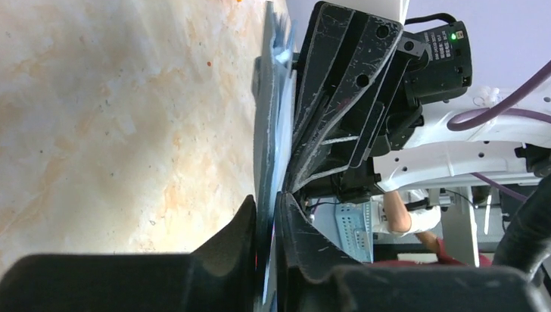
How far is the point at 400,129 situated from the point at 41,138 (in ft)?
1.007

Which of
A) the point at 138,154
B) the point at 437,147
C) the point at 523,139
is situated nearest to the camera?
the point at 138,154

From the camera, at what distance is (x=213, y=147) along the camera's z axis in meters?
0.331

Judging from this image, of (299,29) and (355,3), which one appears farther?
(299,29)

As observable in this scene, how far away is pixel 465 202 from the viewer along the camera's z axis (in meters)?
1.075

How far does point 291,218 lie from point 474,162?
43.1 cm

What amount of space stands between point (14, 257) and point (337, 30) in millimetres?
209

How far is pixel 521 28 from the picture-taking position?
658mm

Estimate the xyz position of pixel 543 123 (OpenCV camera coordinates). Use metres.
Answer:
(0.283, -0.034, 0.347)

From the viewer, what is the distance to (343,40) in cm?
20.4

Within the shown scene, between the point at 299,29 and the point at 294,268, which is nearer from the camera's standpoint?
the point at 294,268

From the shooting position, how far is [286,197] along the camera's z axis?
0.138 m

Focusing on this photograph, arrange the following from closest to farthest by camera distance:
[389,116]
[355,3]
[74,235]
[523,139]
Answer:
1. [74,235]
2. [355,3]
3. [389,116]
4. [523,139]

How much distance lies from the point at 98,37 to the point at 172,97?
0.254ft

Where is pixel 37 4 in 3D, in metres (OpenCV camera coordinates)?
(-0.124, -0.079, 0.166)

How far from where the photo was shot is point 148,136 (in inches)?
9.40

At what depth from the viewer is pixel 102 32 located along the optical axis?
0.677 feet

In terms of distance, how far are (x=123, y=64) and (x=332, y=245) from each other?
0.197 m

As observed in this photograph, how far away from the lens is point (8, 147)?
14.6cm

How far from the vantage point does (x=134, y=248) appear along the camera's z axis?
0.214 meters

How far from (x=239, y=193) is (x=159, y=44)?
0.603 ft

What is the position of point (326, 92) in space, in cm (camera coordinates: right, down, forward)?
(3.1, -3.8, 19.9)

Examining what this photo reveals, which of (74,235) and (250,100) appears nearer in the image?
(74,235)
